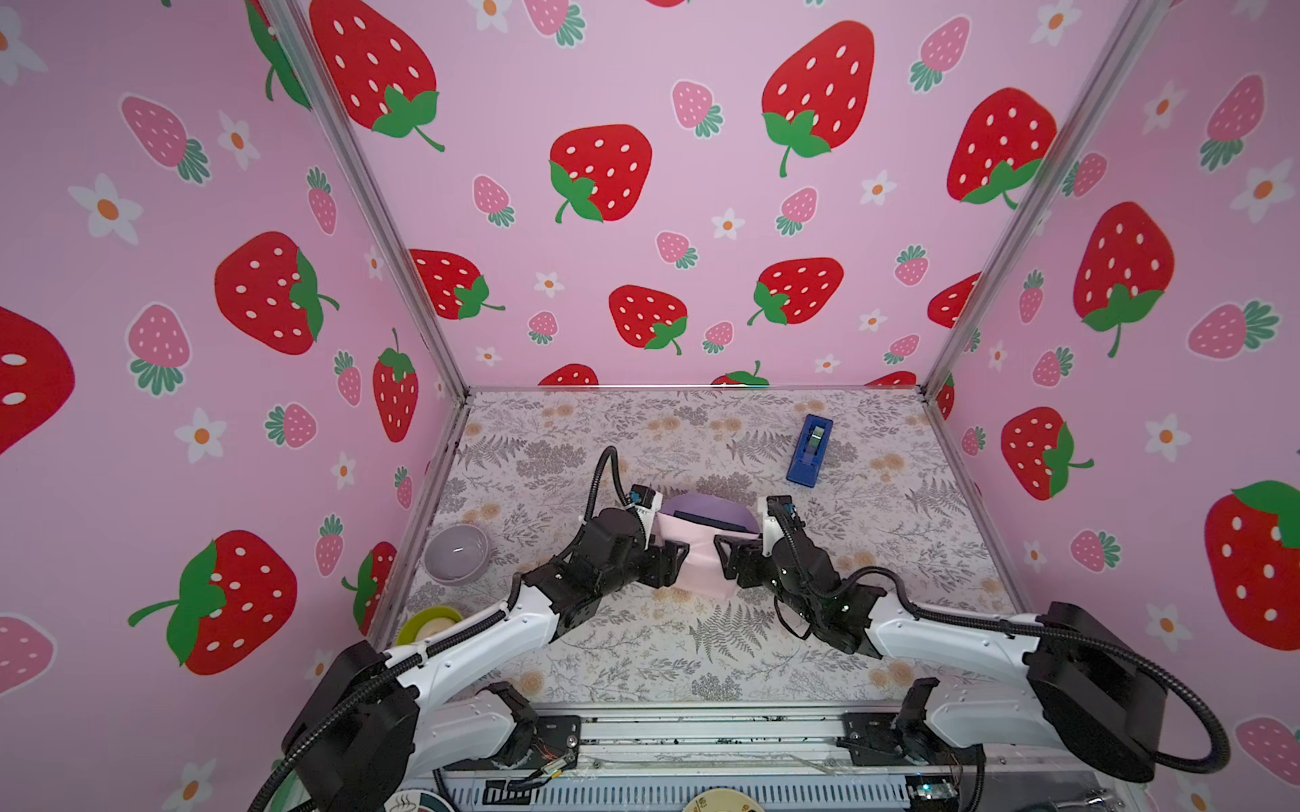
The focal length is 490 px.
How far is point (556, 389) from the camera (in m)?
1.254
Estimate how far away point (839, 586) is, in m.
0.664
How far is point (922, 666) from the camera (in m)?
0.829
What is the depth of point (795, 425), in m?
1.170
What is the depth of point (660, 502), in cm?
77.1
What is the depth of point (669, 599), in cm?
90.4
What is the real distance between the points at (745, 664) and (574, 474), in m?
0.517
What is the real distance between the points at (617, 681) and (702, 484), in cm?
42.2
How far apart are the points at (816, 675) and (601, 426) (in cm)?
68.3
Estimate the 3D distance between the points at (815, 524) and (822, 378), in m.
0.421
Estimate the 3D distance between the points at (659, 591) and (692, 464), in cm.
29.9
